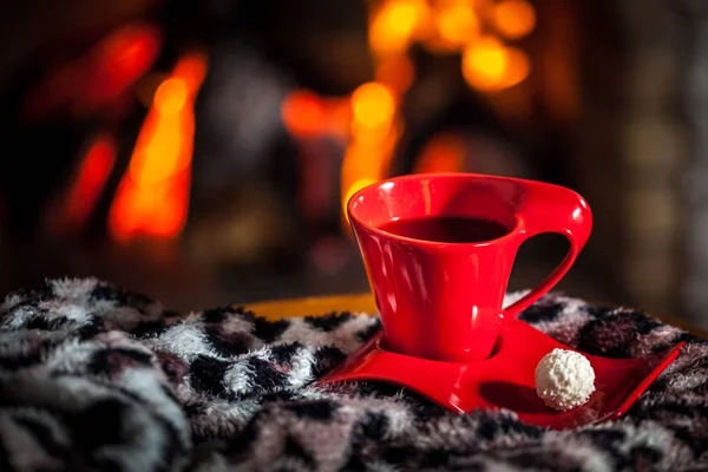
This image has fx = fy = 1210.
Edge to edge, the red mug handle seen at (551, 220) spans 3.3 cm.
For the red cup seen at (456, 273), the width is 11.1 cm.
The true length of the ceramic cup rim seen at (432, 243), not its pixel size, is 8.3 cm.
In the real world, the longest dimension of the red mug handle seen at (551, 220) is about 6.7 cm.
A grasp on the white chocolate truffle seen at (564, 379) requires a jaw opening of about 2.7 cm.
